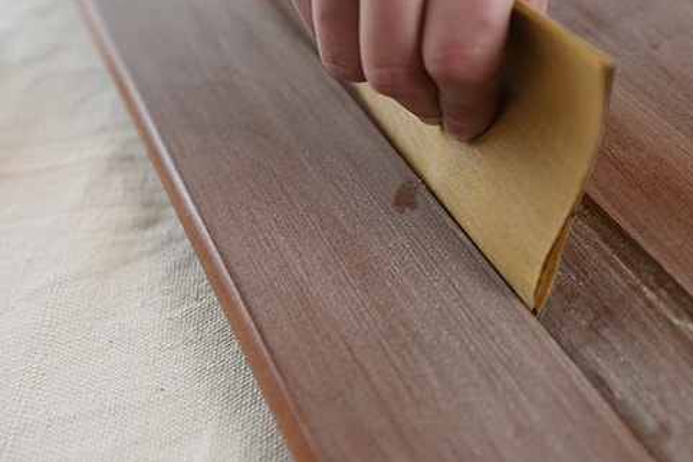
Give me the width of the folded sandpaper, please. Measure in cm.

6.3

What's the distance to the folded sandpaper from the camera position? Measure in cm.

35.7

